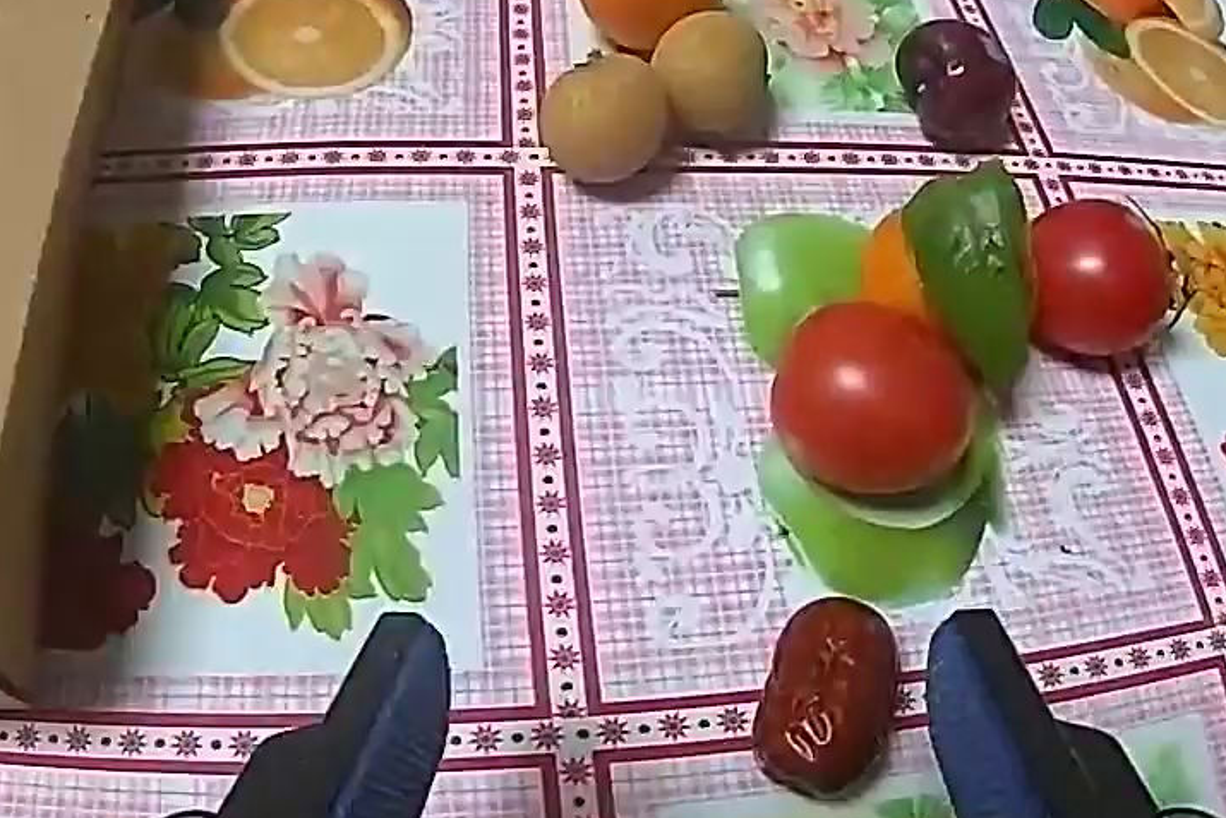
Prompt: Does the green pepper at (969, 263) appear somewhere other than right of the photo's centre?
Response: no

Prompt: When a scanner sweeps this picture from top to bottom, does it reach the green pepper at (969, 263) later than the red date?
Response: no

